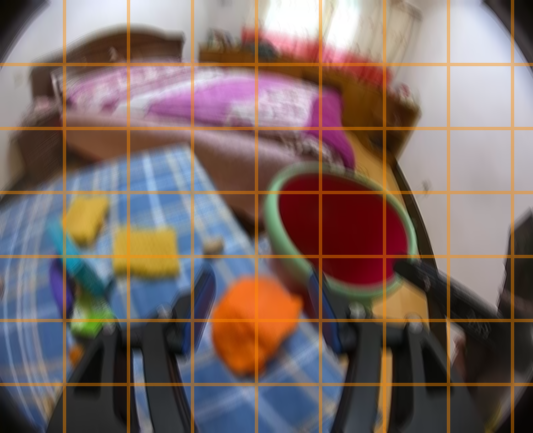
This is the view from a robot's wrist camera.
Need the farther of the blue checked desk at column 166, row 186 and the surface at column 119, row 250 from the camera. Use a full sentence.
Ranking the blue checked desk at column 166, row 186 and the surface at column 119, row 250 by depth, the farther comes out as the blue checked desk at column 166, row 186.
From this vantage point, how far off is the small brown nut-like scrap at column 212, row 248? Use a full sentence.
The z-distance from the camera to the small brown nut-like scrap at column 212, row 248 is 22 centimeters.
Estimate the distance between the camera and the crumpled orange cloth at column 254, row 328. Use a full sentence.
The crumpled orange cloth at column 254, row 328 lies at roughly 14 centimeters from the camera.
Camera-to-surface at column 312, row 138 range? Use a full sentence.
The camera sees the surface at column 312, row 138 at a depth of 61 centimeters.
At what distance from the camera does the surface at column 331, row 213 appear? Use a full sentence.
The photo places the surface at column 331, row 213 at a depth of 41 centimeters.
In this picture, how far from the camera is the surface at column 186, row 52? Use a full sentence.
Relative to the camera, the surface at column 186, row 52 sits at a depth of 210 centimeters.
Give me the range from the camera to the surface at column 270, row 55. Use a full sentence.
From the viewpoint of this photo, the surface at column 270, row 55 is 217 centimeters away.
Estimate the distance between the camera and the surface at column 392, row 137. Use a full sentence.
In camera coordinates, the surface at column 392, row 137 has a depth of 199 centimeters.
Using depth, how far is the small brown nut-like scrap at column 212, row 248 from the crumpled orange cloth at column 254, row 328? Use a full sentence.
The small brown nut-like scrap at column 212, row 248 and the crumpled orange cloth at column 254, row 328 sit about 11 centimeters from each other.
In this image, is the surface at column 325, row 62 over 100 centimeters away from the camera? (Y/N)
Y
